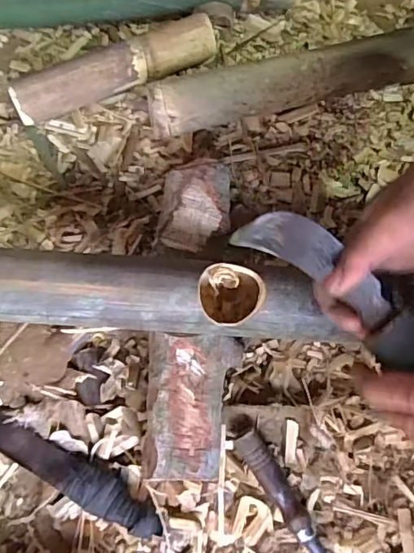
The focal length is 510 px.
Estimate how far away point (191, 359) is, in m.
0.507
